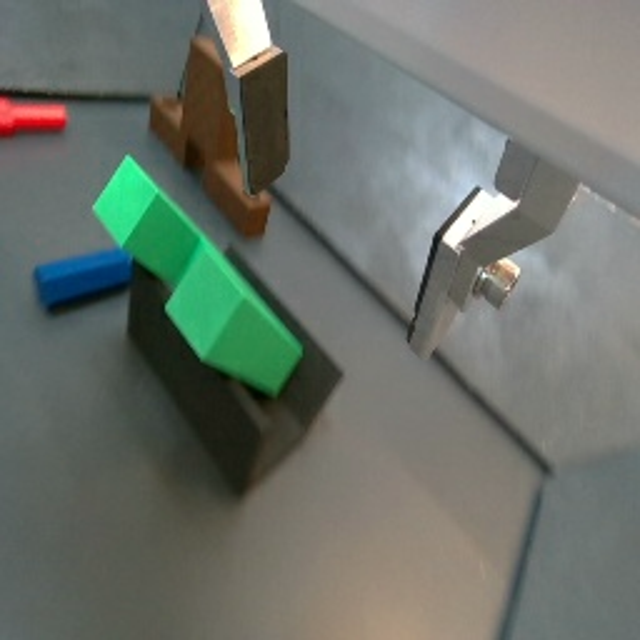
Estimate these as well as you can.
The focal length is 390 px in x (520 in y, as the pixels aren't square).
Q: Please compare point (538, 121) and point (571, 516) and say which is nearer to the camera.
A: Point (538, 121)
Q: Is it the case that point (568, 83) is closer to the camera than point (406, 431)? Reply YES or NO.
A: YES
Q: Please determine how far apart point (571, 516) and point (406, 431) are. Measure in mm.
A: 125 mm
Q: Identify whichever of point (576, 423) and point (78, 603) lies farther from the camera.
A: Point (576, 423)
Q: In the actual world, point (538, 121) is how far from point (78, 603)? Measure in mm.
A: 209 mm
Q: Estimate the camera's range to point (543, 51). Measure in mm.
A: 59 mm
